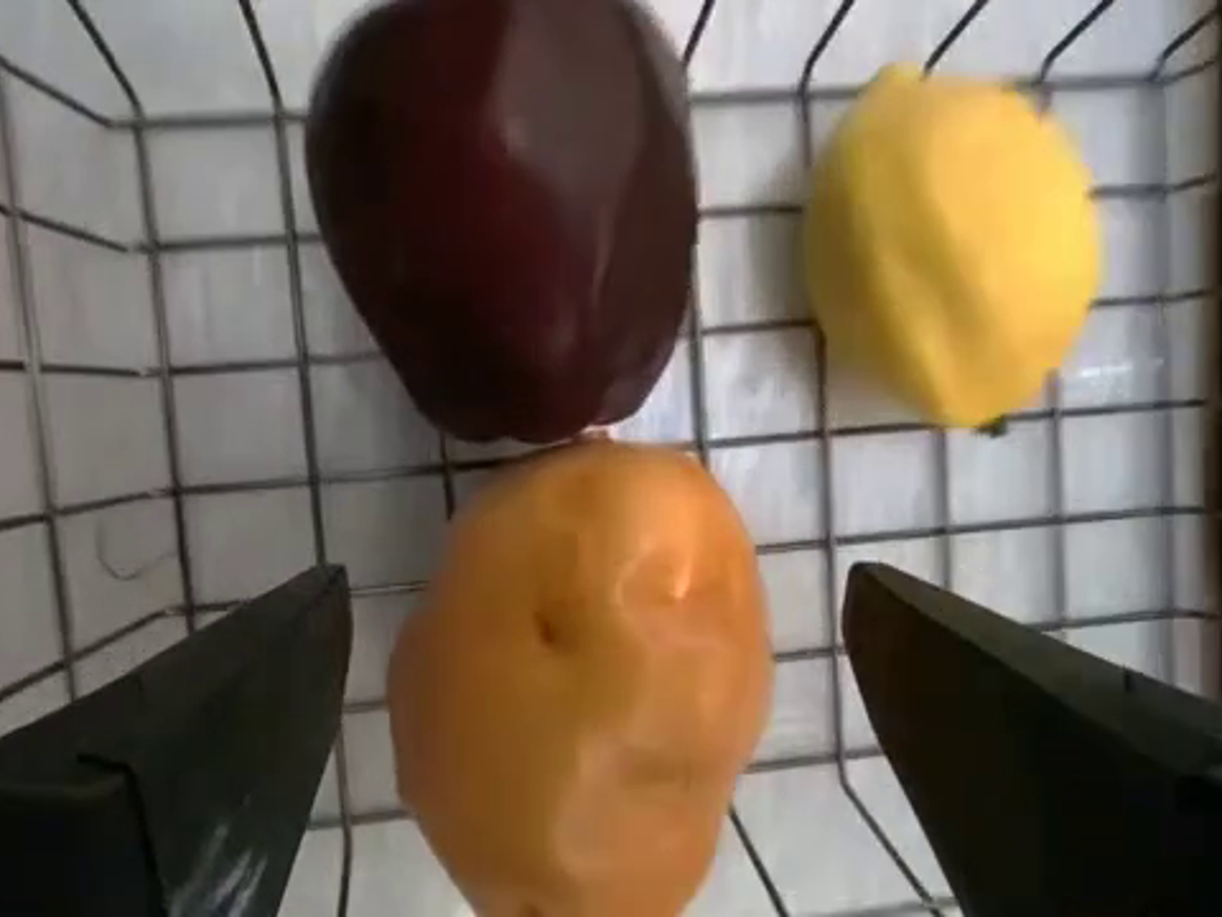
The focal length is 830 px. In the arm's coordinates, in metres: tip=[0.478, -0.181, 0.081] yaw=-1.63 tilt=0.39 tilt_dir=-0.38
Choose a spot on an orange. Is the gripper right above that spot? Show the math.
Orange: pixel (574, 668)
Going straight down, the gripper lands at: (580, 587)
Offset right in the image ≈ 0.000 m
Offset up in the image ≈ -0.012 m
Image right, in the arm's axes = (cos(yaw), sin(yaw)) = (cos(-1.63), sin(-1.63)) = (-0.059, -0.998)
Image up, in the arm's axes = (-sin(yaw), cos(yaw)) = (0.998, -0.059)
Move = offset right × image right + offset up × image up = 0.000 × (-0.059, -0.998) + (-0.012) × (0.998, -0.059) = (-0.012, 0.001) m
New position = tip + move = (0.478, -0.181) + (-0.012, 0.001) = (0.466, -0.180) m
Length of the move = √((-0.012)² + 0.001²) = 0.012 m
Lined up (within 0.02 m)? 0.012 < 0.02, so yes
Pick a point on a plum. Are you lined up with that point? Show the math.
Plum: pixel (500, 210)
Going straight down, the gripper lands at: (580, 587)
Offset right in the image ≈ -0.013 m
Offset up in the image ≈ 0.053 m
Image right, in the arm's axes = (cos(yaw), sin(yaw)) = (cos(-1.63), sin(-1.63)) = (-0.059, -0.998)
Image up, in the arm's axes = (-sin(yaw), cos(yaw)) = (0.998, -0.059)
Move = offset right × image right + offset up × image up = -0.013 × (-0.059, -0.998) + 0.053 × (0.998, -0.059) = (0.054, 0.010) m
New position = tip + move = (0.478, -0.181) + (0.054, 0.010) = (0.532, -0.171) m
Length of the move = √(0.054² + 0.010²) = 0.055 m
Lined up (within 0.02 m)? 0.055 ≥ 0.02, so no
